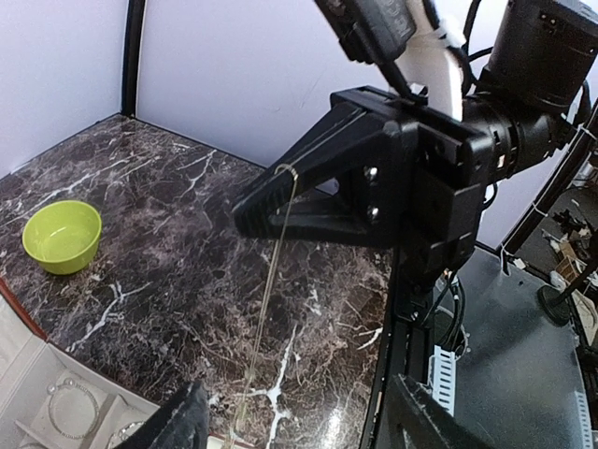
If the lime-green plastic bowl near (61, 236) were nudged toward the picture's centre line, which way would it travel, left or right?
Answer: Right
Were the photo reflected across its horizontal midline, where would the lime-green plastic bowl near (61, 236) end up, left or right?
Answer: Left
